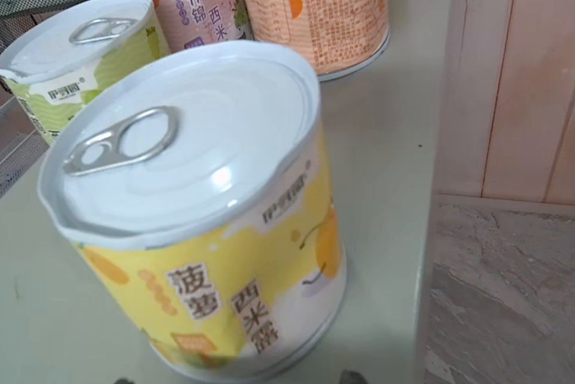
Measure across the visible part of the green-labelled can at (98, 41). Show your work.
Real span ~ 7.2 cm
Edge pixels: (19, 103), (151, 1)
Apparent span = sqrt((151 - 19)**2 + (103 - 1)**2) = 167 px
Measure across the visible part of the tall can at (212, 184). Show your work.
Real span ~ 9.3 cm
Edge pixels: (126, 78), (328, 326)
Apparent span = sqrt((328 - 126)**2 + (326 - 78)**2) = 320 px
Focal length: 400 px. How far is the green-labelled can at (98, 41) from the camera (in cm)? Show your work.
Distance from the camera = focal length * real span / apparent span = 400 * 7.2 / 167 = 17.2 cm
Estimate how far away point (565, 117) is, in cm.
46.4
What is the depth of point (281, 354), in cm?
11.0
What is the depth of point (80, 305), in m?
0.150
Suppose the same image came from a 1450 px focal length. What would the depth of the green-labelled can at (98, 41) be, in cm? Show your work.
Distance from the camera = focal length * real span / apparent span = 1450 * 7.2 / 167 = 62.5 cm
